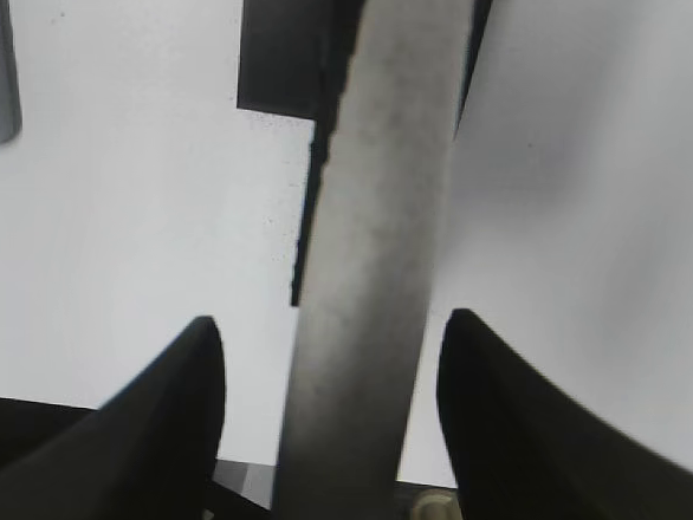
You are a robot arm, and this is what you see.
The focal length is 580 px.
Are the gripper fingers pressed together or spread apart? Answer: They're spread apart, with a visible gap between them.
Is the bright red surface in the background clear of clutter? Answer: The background surface is white or pale grey, not red, and it's mostly clear apart from a few dark shapes.
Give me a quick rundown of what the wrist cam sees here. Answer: A long, blurry grey strip-like object runs from the top of the frame down between two dark gripper fingers. Behind it is a pale, mostly bare surface with a black flat-edged shape near the top and a dark area along the bottom left. Part of a grey object also shows at the upper left edge.
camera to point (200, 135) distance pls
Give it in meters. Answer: About 0.214 m
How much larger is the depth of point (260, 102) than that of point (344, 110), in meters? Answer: About 0.132 m
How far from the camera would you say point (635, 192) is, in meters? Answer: About 0.226 m
